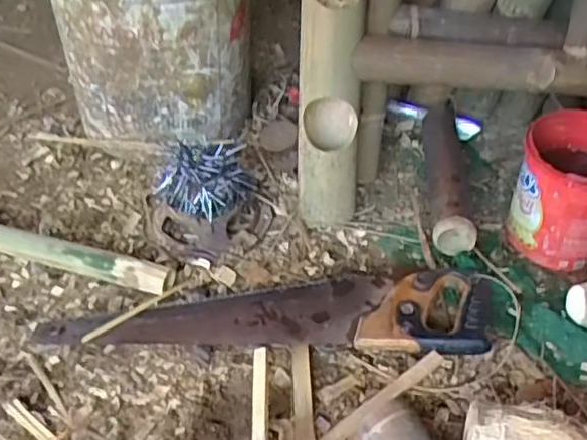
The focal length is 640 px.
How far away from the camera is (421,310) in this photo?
70.2 cm

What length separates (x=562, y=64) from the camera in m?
0.744

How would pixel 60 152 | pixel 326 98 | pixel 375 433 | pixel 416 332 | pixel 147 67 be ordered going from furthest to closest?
pixel 60 152 → pixel 147 67 → pixel 326 98 → pixel 416 332 → pixel 375 433

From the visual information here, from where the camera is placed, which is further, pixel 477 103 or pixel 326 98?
pixel 477 103

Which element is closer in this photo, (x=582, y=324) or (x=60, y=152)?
(x=582, y=324)

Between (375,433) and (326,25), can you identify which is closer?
(375,433)

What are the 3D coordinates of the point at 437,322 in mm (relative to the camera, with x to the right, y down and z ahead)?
(170, 121, 746)

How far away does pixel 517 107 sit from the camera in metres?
1.028

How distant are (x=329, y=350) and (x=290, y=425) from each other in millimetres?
102

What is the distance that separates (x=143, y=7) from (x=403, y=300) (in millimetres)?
466

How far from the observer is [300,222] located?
33.14 inches

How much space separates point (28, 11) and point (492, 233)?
990 millimetres

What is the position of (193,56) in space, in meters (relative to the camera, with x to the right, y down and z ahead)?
(-0.130, -0.213, 0.845)

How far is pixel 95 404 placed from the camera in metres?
0.674

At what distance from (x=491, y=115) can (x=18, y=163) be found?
2.396ft

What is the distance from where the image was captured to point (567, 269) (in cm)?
80.7

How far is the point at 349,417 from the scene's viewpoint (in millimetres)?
642

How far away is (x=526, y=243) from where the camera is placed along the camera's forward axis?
809mm

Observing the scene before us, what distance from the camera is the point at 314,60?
729 mm

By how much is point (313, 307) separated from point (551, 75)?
15.79 inches

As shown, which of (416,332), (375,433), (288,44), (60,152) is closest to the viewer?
(375,433)

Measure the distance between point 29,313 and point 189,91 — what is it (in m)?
0.346

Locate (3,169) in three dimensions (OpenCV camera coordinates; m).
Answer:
(-0.416, -0.073, 0.948)
